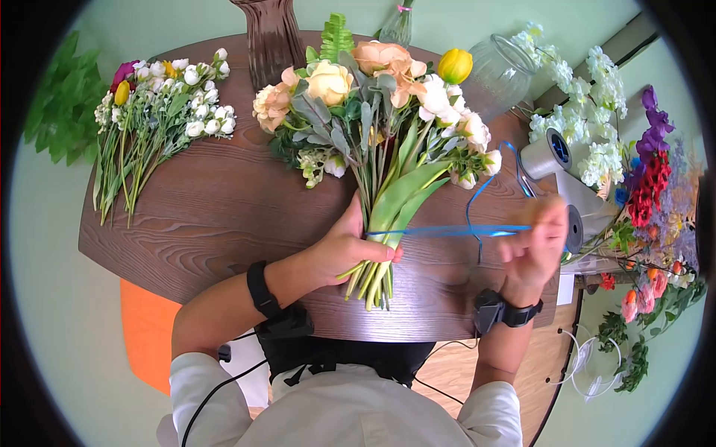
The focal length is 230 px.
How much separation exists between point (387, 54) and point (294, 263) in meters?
0.241

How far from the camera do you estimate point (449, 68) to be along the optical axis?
191 millimetres

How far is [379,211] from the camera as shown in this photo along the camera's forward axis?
24.7 cm

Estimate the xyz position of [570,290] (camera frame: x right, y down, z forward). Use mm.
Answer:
(1372, 425, 1003)

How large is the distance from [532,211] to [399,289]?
0.212 metres

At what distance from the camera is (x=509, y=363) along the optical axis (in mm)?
261

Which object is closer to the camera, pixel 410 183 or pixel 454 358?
pixel 410 183

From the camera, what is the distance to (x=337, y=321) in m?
0.300

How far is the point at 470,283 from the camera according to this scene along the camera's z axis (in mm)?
333

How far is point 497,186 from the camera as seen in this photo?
14.56 inches

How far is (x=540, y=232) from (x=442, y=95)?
15.7cm

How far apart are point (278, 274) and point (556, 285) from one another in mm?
552

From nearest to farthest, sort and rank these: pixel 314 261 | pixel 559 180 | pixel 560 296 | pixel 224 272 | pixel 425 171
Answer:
pixel 425 171 → pixel 314 261 → pixel 224 272 → pixel 559 180 → pixel 560 296

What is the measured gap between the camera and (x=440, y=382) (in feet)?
3.249

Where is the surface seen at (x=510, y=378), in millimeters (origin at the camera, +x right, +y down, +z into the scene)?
(241, 251, 255)

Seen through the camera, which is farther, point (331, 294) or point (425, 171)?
point (331, 294)

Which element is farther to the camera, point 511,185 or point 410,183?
point 511,185

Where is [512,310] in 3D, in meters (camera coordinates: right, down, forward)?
(0.196, 0.111, 0.240)

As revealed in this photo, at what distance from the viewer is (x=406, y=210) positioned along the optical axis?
262 millimetres

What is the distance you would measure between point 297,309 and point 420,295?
176 millimetres

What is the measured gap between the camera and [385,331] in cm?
30.5

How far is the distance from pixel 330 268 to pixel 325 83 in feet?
0.615

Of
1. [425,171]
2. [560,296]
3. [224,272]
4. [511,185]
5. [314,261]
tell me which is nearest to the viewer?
[425,171]
